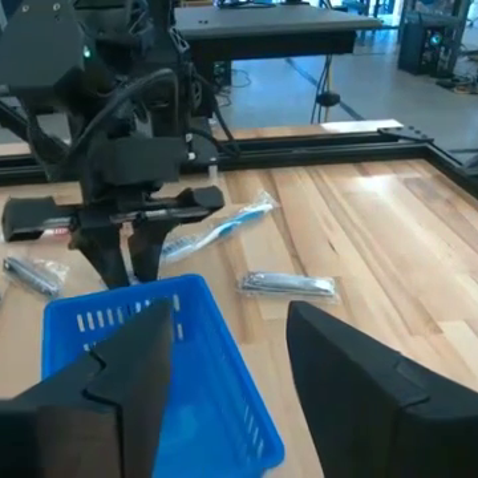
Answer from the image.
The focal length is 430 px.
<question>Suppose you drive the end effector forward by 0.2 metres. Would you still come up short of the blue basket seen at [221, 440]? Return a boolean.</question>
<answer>False</answer>
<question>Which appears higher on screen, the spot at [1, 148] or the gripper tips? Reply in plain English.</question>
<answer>In the shot, the spot at [1, 148] appears higher than the gripper tips.</answer>
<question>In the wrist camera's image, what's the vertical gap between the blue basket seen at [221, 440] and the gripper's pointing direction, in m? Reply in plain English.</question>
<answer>The up/down move of the end effector in its own frame that lines it up with the blue basket seen at [221, 440] is 0.150 metres down.</answer>
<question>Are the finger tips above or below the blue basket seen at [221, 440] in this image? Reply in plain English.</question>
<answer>In the image, the finger tips are above the blue basket seen at [221, 440].</answer>
